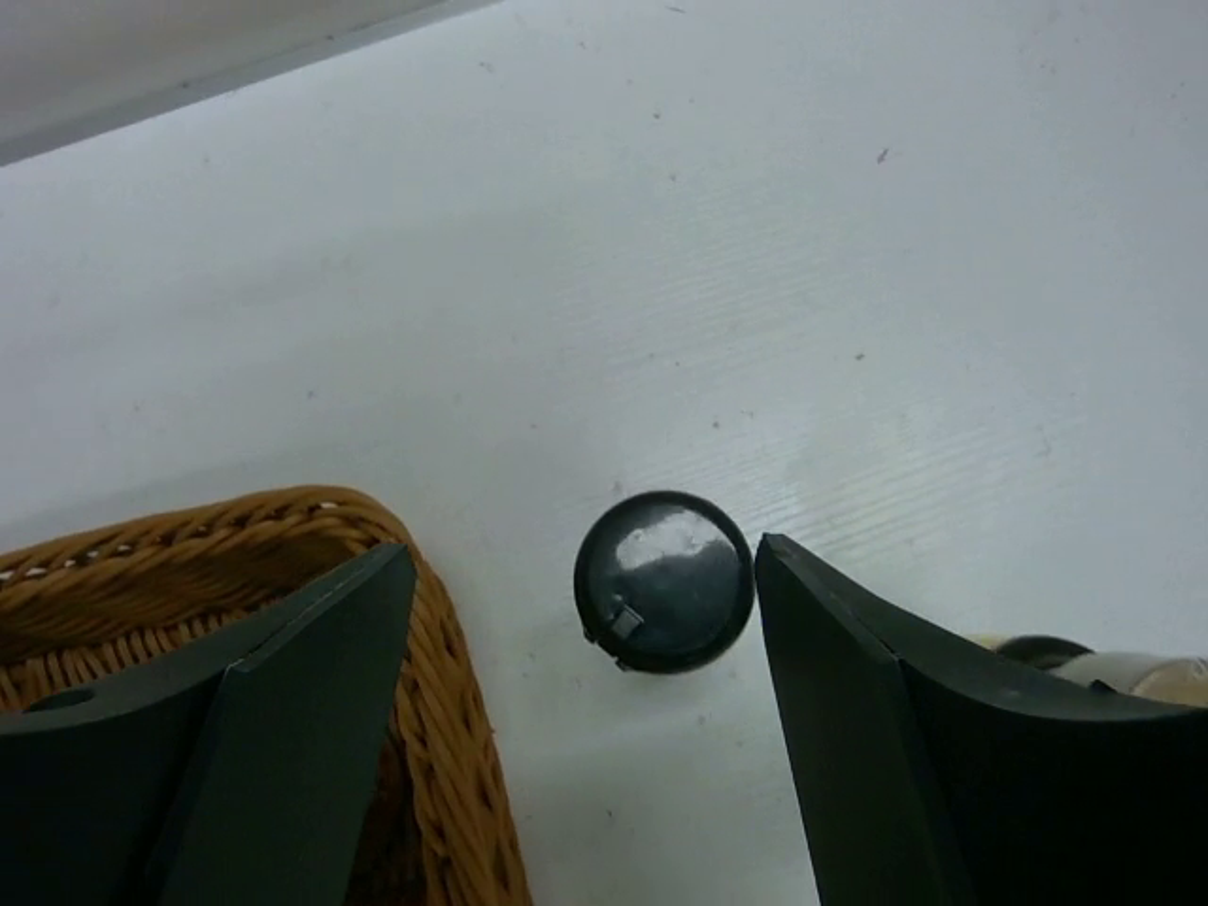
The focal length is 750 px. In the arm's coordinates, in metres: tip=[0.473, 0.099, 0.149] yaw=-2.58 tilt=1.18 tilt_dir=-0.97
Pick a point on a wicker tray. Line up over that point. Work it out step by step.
Wicker tray: pixel (95, 603)
Spot straight below the gripper: (595, 570)
Error right in the image ≈ -0.174 m
Error up in the image ≈ 0.004 m
Image right, in the arm's axes = (cos(yaw), sin(yaw)) = (cos(-2.58), sin(-2.58)) = (-0.846, -0.533)
Image up, in the arm's axes = (-sin(yaw), cos(yaw)) = (0.533, -0.846)
Move = error right × image right + error up × image up = -0.174 × (-0.846, -0.533) + 0.004 × (0.533, -0.846) = (0.149, 0.089) m
Goal = tip + move = (0.473, 0.099) + (0.149, 0.089) = (0.622, 0.188) m
Distance to move = √(0.149² + 0.089²) = 0.174 m
Lined up already (within 0.02 m)? 0.174 ≥ 0.02, so no
